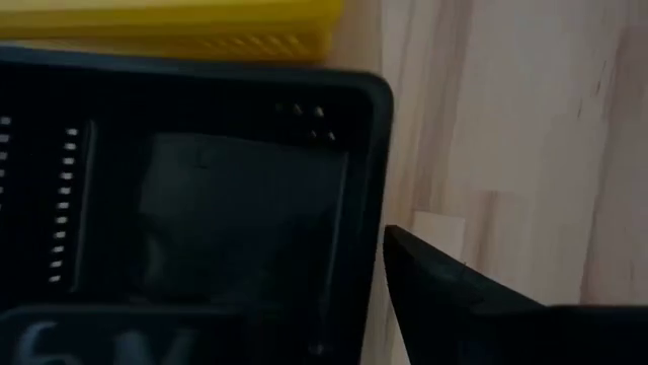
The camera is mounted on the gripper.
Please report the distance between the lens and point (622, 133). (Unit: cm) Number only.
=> 25.0
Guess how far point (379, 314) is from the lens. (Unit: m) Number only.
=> 0.285
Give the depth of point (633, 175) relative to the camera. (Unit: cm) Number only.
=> 24.9
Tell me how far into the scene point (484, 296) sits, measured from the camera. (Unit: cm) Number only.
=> 6.1
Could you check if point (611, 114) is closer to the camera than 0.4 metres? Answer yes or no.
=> Yes.
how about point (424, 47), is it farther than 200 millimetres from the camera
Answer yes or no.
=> Yes.
